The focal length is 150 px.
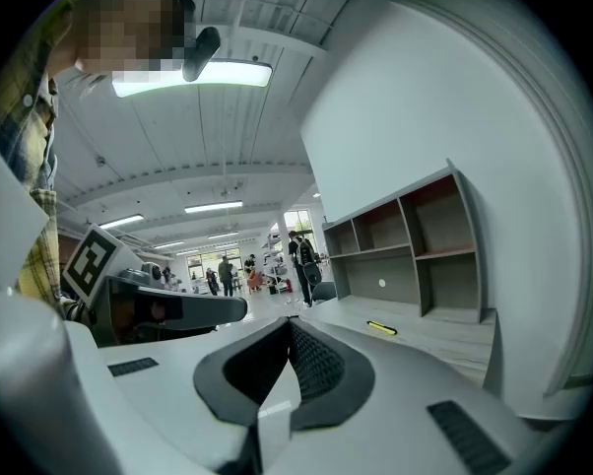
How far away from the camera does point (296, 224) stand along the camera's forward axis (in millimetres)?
4453

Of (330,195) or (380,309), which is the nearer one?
(380,309)

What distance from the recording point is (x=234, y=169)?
2388mm

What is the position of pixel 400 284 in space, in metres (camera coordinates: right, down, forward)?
(0.604, 0.268, 0.743)

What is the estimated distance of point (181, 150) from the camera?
1.643 m

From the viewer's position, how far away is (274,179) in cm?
320.2

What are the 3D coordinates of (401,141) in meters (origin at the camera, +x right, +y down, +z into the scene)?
(0.553, -0.503, 0.610)

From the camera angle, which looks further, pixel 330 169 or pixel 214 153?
pixel 214 153

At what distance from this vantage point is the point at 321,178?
128.4 cm

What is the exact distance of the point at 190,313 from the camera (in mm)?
109

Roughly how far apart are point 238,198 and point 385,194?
138.97 inches

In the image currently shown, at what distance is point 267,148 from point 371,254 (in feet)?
7.626

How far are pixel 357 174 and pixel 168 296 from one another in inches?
42.98

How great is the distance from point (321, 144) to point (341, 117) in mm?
304

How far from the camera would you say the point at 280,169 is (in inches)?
109.40

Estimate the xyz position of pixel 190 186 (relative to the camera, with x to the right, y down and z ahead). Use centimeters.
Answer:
(-208.3, -101.4, 246.0)

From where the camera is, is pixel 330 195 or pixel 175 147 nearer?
pixel 330 195

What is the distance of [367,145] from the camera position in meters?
0.799

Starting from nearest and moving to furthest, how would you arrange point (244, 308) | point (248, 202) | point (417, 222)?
point (244, 308) < point (417, 222) < point (248, 202)

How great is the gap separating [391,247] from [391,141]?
0.580 m

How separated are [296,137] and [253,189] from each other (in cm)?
164.7

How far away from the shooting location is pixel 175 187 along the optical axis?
7.582 ft

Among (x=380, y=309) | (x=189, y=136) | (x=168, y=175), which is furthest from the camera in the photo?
(x=168, y=175)
